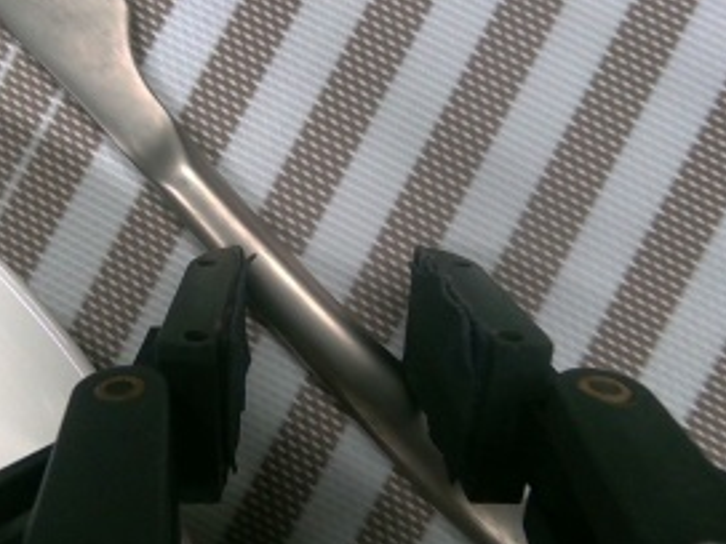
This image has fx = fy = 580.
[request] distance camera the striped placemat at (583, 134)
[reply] ~4.6 inches.
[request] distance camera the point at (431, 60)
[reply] ~4.5 inches.
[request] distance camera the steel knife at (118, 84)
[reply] ~4.2 inches.
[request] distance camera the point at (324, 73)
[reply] ~4.4 inches.
